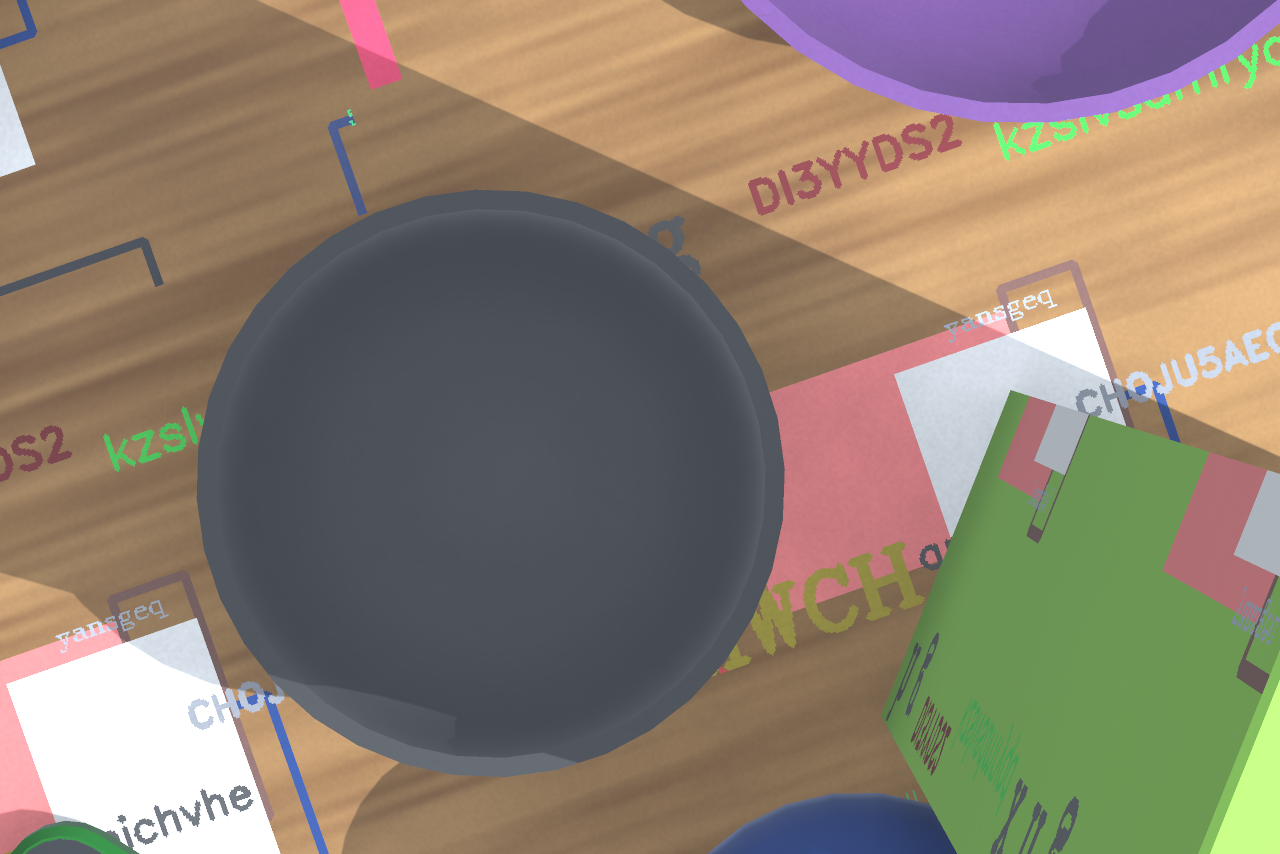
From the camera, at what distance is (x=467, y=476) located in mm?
623

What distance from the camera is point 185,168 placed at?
62.5 centimetres

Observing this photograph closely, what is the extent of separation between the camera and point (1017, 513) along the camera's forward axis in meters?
0.553

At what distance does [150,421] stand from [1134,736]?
10.82 inches

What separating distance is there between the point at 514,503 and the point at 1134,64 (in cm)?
12.1

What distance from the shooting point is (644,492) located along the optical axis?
623 millimetres

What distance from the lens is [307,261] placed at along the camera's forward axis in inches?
23.42

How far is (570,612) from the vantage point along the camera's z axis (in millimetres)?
623

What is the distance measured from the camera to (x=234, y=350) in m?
0.595

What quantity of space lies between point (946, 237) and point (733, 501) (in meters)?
0.057

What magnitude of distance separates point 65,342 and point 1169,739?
0.984ft

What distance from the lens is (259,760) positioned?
0.629 metres

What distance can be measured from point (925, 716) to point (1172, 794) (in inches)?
8.39

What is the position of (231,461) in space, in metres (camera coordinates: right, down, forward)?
(-0.064, 0.005, 0.603)

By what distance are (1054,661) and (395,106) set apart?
203 millimetres

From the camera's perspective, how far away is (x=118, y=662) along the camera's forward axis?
0.628 meters

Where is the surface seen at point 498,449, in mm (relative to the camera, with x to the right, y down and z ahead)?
(-23, 4, 623)

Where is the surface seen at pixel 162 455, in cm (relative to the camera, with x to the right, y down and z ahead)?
(-7.8, 0.5, 62.7)

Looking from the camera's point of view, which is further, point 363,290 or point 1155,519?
point 363,290

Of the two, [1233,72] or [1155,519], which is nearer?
[1155,519]
